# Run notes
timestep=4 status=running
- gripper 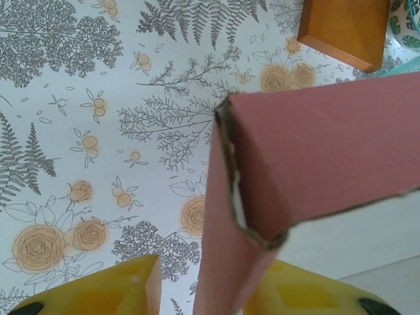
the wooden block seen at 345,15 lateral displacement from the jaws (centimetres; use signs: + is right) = 18.1
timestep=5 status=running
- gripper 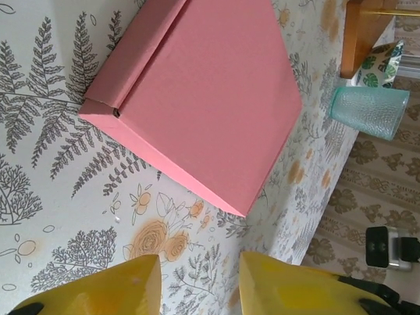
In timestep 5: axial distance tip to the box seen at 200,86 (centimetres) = 11.0
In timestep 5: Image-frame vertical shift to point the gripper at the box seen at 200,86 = up
